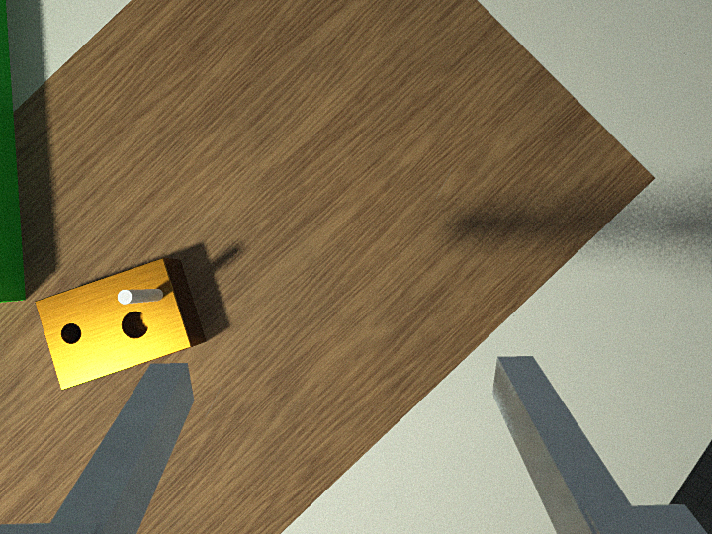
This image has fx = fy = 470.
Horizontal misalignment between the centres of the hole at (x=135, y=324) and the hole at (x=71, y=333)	3.9 cm
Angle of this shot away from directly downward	3 deg
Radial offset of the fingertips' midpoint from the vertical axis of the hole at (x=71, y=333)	16.9 cm
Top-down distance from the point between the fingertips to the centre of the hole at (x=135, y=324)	13.1 cm
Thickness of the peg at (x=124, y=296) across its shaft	0.7 cm
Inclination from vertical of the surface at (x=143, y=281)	90 deg
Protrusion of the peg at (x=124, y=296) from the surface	3.6 cm
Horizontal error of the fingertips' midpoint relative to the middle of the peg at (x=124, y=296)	12.0 cm
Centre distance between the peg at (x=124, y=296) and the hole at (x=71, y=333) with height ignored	5.6 cm
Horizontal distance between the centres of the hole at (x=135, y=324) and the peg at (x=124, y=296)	2.2 cm
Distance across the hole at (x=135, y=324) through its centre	1.6 cm
